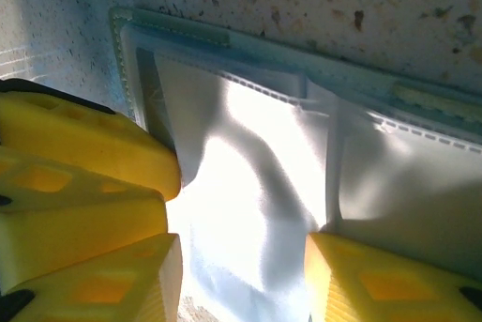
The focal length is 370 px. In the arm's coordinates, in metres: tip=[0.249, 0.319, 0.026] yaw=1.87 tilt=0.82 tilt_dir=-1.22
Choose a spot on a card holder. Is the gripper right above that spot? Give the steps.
Card holder: at (218, 40)
Going straight down, the gripper lands at: (275, 227)
Offset right in the image ≈ -0.027 m
Offset up in the image ≈ 0.046 m
Image right, in the arm's axes = (cos(yaw), sin(yaw)) = (cos(1.87), sin(1.87)) = (-0.295, 0.956)
Image up, in the arm's axes = (-sin(yaw), cos(yaw)) = (-0.956, -0.295)
Move = offset right × image right + offset up × image up = -0.027 × (-0.295, 0.956) + 0.046 × (-0.956, -0.295) = (-0.036, -0.039) m
Target = tip + move = (0.249, 0.319) + (-0.036, -0.039) = (0.213, 0.280) m
Distance to move = √((-0.036)² + (-0.039)²) = 0.053 m
Lined up (within 0.02 m)? 0.053 ≥ 0.02, so no
